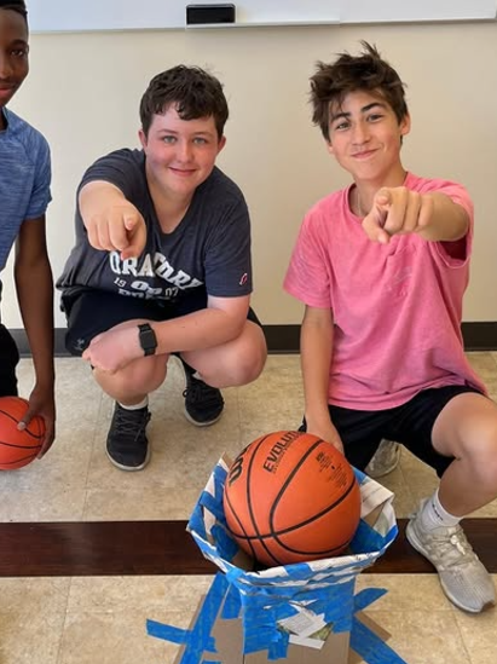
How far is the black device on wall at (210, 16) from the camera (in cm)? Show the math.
Opposite edges: (185, 15), (235, 14)
Actual size ≈ 13.8 cm
Size in the image = √((235 - 185)² + (15 - 14)²) = 50 px
Focal length ≈ 780 px
Distance from the camera = focal length · actual size / size in the image = 780 · 13.8 / 50 = 215.3 cm
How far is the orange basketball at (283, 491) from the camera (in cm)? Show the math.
Opposite edges: (222, 498), (361, 498)
Actual size ≈ 24.9 cm
Size in the image = 361 - 222 = 139 px
Distance from the camera = focal length · actual size / size in the image = 780 · 24.9 / 139 = 139.7 cm
